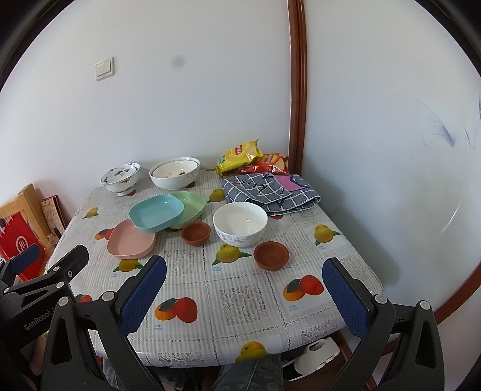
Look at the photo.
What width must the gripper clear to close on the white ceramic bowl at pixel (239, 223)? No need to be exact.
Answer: roughly 118 mm
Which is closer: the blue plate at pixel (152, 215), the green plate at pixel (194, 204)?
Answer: The blue plate is in front.
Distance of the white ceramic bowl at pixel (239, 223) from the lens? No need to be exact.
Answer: 453 mm or so.
